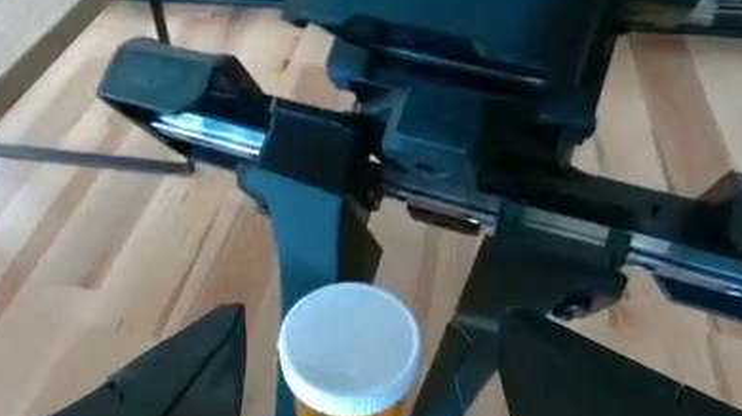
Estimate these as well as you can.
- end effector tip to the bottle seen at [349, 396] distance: 1.2cm
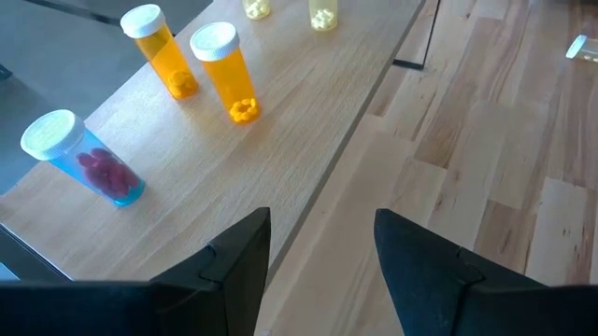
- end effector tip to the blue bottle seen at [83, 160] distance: 12.9cm
